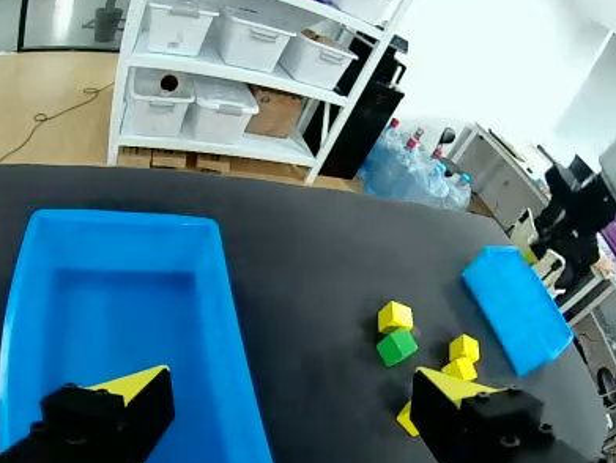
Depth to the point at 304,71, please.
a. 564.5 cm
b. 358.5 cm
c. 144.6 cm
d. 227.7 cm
c. 144.6 cm
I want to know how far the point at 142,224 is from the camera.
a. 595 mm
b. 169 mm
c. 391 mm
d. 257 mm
d. 257 mm
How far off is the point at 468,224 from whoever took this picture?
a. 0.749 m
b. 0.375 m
a. 0.749 m
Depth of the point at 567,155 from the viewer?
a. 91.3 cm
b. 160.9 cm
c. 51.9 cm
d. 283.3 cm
d. 283.3 cm
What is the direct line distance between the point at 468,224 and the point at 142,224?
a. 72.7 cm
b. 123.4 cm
a. 72.7 cm
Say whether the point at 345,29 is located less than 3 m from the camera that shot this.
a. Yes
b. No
a. Yes
